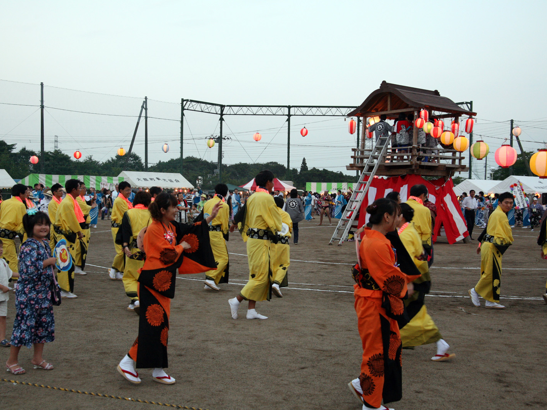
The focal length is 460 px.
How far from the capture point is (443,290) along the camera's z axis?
8441 millimetres

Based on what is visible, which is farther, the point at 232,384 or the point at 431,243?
the point at 431,243

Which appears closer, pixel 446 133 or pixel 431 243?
pixel 431 243

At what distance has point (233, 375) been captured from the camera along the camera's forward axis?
4216 millimetres

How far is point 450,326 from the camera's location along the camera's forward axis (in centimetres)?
599

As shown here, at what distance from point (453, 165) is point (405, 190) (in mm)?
2148

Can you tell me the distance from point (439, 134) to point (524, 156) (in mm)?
26773

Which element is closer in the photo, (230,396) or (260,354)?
(230,396)

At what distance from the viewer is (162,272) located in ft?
13.0

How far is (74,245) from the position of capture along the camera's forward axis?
8282 mm

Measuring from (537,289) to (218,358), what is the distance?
22.2ft

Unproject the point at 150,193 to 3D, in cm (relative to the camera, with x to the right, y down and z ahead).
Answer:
(-196, -18, 739)

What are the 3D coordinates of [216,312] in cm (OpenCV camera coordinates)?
(-81, 152, 656)

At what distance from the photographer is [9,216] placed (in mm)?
7483

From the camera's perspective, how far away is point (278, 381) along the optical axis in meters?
4.09

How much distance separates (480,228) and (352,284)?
17.6m

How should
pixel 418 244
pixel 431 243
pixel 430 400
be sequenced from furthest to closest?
pixel 431 243 → pixel 418 244 → pixel 430 400

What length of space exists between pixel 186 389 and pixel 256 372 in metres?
0.70

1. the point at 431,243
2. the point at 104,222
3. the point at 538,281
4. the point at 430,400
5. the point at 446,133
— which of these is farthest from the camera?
the point at 104,222

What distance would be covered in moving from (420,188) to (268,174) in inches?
80.1

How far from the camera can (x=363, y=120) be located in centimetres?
1679

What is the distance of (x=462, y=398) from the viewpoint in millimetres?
3765

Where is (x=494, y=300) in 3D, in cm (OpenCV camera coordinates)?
(328, 142, 693)
